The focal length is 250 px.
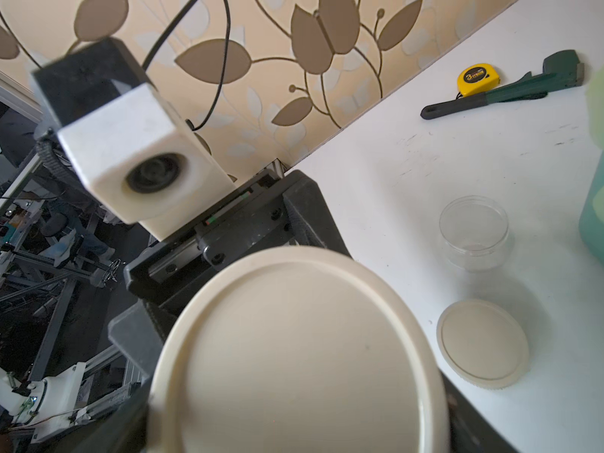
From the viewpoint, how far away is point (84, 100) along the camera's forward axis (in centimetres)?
7.2

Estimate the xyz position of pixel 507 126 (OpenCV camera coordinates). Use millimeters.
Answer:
(335, -153, 424)

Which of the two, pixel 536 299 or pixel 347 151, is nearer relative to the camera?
pixel 536 299

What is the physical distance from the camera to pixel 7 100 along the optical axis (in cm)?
48.6

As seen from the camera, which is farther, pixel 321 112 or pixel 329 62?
pixel 321 112

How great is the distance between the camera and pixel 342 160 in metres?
0.590

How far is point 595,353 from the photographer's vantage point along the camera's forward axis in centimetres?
27.7

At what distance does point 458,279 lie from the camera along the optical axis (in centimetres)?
36.8

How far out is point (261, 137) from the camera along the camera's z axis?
2.249ft

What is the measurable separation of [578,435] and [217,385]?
378 mm

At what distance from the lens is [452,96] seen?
0.504m

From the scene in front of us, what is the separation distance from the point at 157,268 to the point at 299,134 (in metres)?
0.632

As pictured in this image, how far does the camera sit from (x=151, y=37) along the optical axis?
481mm

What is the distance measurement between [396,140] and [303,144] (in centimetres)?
28.0

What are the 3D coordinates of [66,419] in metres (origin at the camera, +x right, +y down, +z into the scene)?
(-0.710, 0.539, 0.747)

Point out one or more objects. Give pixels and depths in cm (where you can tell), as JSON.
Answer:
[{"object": "loose beige lid", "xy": [482, 343], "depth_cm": 27.2}, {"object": "empty clear jar", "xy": [475, 230]}]

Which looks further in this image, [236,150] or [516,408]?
[236,150]

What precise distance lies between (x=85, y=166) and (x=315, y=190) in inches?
4.17
